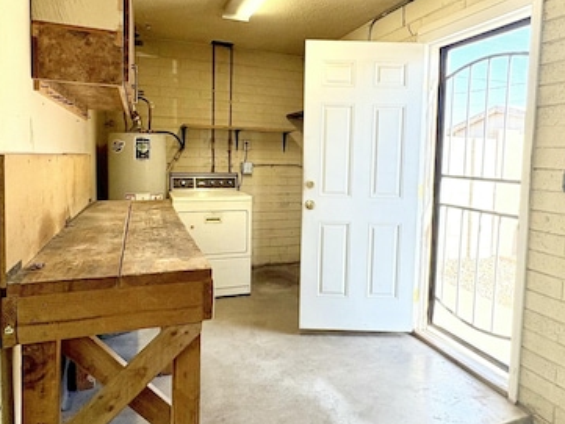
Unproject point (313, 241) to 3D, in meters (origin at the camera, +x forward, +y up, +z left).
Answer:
(2.75, -0.19, -0.23)

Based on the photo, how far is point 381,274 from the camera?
2752 mm

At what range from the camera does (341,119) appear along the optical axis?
2.63 meters

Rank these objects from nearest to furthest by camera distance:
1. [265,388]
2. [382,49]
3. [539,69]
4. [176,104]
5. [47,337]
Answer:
[47,337] < [539,69] < [265,388] < [382,49] < [176,104]

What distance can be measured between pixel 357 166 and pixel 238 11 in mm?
1435

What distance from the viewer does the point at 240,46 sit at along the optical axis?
4023 mm

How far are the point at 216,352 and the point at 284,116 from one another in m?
2.70

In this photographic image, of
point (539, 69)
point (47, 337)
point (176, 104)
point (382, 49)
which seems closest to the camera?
point (47, 337)

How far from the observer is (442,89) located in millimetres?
2615

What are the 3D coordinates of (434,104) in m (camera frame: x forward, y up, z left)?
(2.61, 0.75, -1.04)

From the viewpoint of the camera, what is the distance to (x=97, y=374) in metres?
1.26

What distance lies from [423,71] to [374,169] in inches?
28.5

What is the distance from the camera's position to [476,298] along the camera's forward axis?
276 cm

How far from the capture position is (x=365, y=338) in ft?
8.99

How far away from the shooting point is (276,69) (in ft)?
13.9

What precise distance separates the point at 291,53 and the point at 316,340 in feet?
9.93

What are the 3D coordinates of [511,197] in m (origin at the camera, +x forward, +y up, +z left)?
(2.47, 0.10, -1.47)

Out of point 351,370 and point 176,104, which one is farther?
point 176,104

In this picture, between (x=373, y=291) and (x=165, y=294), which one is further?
(x=373, y=291)

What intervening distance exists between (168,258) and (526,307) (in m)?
1.68

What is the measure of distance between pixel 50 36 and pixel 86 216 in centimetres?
103

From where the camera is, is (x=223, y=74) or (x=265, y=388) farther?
(x=223, y=74)

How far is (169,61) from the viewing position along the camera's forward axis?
3917 millimetres
